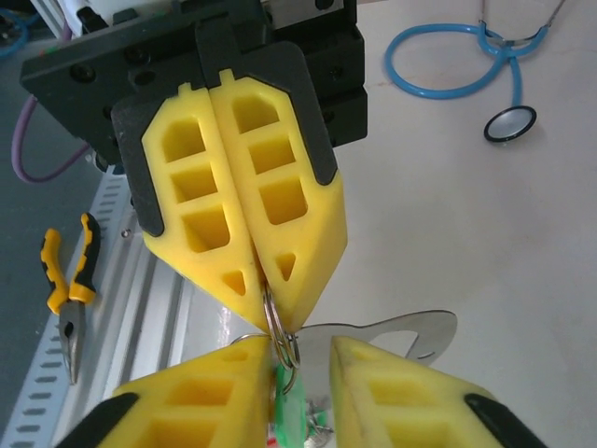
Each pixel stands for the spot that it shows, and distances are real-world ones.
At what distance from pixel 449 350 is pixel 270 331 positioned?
0.710ft

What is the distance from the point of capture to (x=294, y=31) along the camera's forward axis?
12.1 cm

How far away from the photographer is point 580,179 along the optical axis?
12.58 inches

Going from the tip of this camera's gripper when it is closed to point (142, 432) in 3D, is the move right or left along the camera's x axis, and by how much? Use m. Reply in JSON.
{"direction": "left", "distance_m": 0.024}

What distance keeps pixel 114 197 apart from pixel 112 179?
0.029 metres

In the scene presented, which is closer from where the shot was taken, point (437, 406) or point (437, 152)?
point (437, 406)

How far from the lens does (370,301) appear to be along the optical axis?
0.285 meters

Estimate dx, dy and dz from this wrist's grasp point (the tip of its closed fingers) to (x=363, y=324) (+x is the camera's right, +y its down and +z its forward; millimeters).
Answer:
(49, 42, 182)

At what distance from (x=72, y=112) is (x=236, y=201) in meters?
0.066

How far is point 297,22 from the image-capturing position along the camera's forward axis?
11.9cm

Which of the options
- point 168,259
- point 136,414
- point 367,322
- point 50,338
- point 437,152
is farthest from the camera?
point 437,152

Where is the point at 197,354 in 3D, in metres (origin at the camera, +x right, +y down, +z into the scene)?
(-0.077, 0.100, 0.281)

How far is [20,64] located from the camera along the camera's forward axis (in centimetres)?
57.4

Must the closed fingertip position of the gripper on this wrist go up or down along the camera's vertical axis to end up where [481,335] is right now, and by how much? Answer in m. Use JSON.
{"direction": "down", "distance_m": 0.046}

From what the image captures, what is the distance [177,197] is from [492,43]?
48.1cm

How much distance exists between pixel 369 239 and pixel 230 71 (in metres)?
0.240

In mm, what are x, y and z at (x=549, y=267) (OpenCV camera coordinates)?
(195, 33, 279)

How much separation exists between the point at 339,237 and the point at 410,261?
223 millimetres

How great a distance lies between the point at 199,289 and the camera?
313mm

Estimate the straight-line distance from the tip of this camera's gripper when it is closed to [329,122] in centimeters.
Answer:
8.9

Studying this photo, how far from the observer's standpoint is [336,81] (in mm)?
134

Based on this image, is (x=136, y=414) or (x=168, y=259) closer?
(x=136, y=414)

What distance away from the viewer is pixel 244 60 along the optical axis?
9.7cm

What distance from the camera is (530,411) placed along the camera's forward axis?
23.0 centimetres

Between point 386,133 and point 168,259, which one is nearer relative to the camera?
point 168,259

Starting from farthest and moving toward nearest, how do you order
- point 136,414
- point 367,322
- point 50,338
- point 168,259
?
point 50,338 → point 367,322 → point 168,259 → point 136,414

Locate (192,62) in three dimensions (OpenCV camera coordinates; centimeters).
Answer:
(-3.0, -4.6, 10.4)
